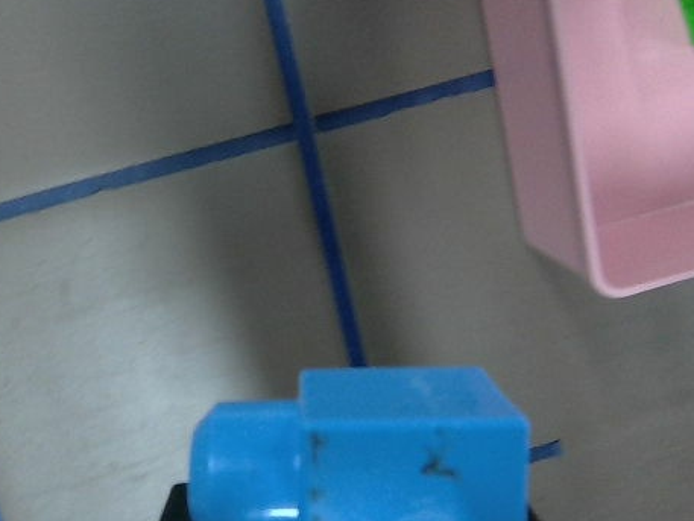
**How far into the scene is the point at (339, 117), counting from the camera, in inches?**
16.4 in

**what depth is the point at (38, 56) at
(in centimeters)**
38.3 cm

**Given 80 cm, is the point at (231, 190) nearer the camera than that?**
yes

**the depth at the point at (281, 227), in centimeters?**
42.0 cm

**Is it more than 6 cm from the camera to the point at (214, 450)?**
yes

